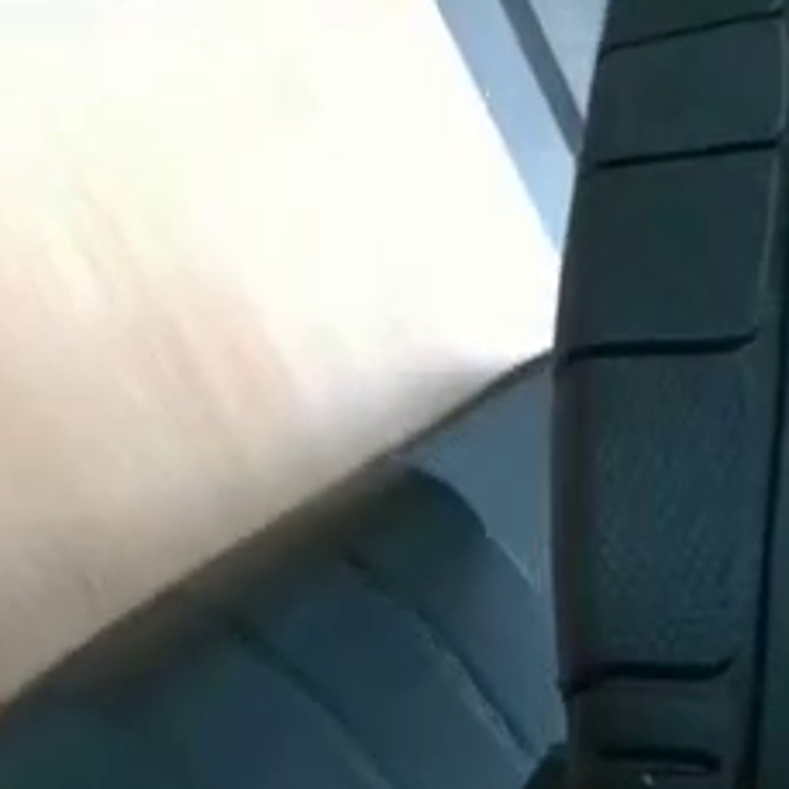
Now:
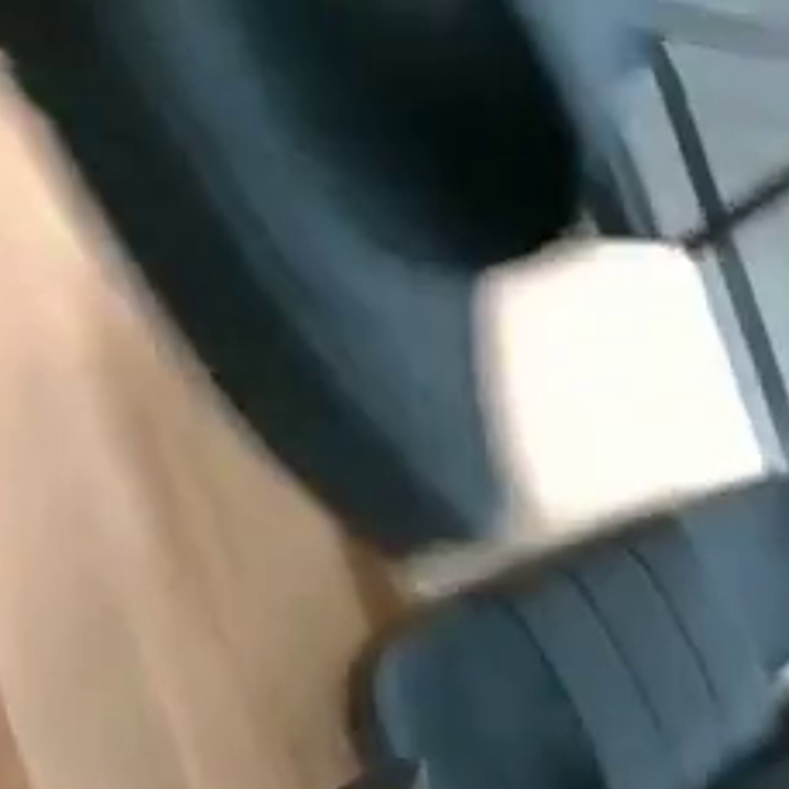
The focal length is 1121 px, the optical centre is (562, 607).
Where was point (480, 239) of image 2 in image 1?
moved
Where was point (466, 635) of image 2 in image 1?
out of view
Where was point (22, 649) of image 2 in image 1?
out of view
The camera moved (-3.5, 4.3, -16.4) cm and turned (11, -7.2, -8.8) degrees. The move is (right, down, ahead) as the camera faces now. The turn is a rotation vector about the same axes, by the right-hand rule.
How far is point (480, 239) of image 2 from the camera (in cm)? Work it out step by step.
In image 1: it moved, so can't triangulate
Estimated depth ~ 14.4 cm
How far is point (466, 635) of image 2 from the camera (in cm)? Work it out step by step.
In image 1: out of view, so can't triangulate
Estimated depth ~ 33.1 cm
